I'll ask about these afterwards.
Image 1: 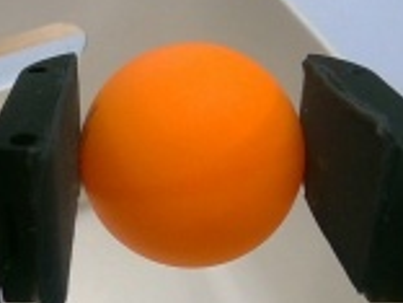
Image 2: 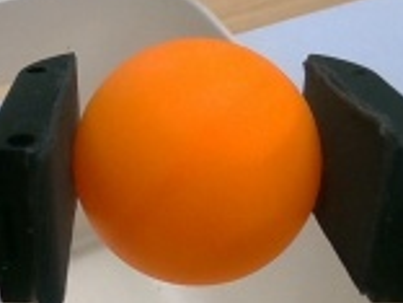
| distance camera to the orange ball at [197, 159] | 3.6 in |
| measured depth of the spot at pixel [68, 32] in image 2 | 7.9 in |
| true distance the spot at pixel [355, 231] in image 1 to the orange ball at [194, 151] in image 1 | 1.2 in |
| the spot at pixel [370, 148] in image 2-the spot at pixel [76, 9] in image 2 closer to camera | The spot at pixel [370, 148] in image 2 |
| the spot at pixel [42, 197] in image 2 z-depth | 3.2 in |
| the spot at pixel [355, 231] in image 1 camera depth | 3.7 in |
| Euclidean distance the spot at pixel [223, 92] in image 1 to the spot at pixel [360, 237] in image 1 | 1.4 in |
